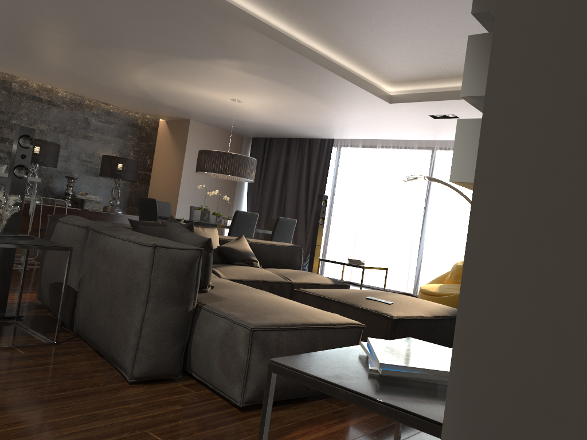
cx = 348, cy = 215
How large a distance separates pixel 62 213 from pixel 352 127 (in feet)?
15.0

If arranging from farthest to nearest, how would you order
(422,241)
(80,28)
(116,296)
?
(422,241)
(80,28)
(116,296)

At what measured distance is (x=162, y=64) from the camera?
580 cm

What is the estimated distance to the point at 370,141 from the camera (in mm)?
9015

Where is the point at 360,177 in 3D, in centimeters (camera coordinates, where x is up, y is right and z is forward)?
(68, 21, 903)

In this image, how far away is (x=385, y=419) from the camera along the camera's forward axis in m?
2.41

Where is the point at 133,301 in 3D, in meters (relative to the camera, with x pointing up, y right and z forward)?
(-0.42, -1.04, 2.45)

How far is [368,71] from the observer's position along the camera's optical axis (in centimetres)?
561

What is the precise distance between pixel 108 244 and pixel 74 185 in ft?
21.1

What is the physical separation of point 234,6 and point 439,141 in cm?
482

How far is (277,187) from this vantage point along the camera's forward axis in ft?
31.6

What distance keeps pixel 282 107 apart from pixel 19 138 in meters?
4.06

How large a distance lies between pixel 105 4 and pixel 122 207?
215 inches

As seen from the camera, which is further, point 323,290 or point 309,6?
point 309,6

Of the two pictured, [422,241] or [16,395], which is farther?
[422,241]

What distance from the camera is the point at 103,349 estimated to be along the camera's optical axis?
2.67 metres

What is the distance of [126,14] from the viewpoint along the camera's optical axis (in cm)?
443

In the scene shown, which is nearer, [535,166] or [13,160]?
[535,166]

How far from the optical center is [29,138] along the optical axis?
3395 mm

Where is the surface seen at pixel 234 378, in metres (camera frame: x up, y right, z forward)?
(-0.74, -0.52, 2.28)

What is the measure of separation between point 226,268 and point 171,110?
203 inches

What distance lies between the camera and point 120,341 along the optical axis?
247cm

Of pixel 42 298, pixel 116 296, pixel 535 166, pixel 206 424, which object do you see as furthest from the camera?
pixel 42 298
